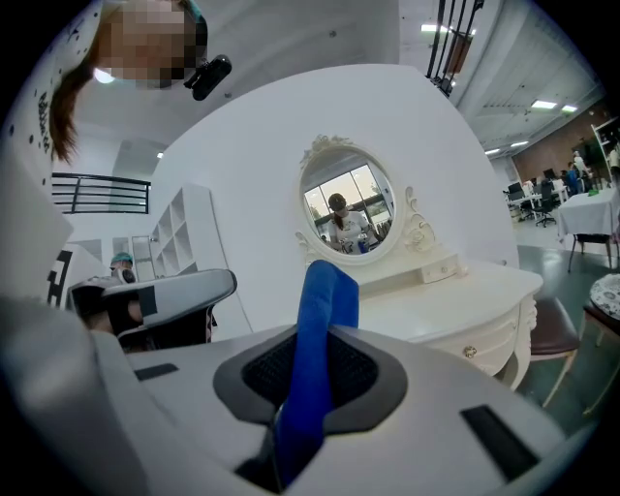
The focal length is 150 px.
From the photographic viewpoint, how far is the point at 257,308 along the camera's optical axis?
3.308ft

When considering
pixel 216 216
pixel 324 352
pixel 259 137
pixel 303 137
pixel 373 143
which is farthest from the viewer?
pixel 216 216

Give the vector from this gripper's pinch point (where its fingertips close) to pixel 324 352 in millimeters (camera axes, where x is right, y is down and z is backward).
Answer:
(15, 16, 16)

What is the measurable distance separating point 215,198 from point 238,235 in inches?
17.79

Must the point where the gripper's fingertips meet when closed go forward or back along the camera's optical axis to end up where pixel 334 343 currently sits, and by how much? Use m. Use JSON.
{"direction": "back", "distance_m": 0.018}

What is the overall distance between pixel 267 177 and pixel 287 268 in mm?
593

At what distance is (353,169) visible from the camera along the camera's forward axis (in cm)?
70.0

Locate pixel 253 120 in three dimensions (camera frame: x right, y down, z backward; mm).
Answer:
(-454, -1021, -867)

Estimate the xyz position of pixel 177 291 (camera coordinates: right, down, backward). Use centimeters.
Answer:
(-10.3, 3.0, -8.8)

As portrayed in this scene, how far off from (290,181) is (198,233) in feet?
2.560

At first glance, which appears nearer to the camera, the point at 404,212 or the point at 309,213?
the point at 404,212

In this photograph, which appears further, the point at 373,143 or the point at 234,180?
the point at 234,180

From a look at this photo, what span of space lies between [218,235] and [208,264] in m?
0.271

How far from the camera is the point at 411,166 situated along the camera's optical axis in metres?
0.564

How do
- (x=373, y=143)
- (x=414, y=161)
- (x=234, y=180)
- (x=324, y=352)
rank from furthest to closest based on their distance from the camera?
(x=234, y=180) > (x=373, y=143) > (x=414, y=161) > (x=324, y=352)

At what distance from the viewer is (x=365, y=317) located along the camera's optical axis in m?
0.477

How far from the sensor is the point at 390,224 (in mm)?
656

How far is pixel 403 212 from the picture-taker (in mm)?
599

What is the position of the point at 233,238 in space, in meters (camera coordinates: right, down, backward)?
(-0.587, -0.103, -1.028)

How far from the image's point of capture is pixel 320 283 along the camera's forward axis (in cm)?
11.5

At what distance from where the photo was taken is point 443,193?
52.4cm

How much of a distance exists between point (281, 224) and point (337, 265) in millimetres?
412

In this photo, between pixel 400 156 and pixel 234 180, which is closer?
pixel 400 156

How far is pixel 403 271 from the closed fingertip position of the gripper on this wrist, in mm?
561

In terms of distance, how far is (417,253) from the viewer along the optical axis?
59.2 cm

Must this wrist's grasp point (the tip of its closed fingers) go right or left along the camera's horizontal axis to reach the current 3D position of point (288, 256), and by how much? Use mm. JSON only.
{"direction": "left", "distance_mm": 134}

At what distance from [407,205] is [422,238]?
16.6 centimetres
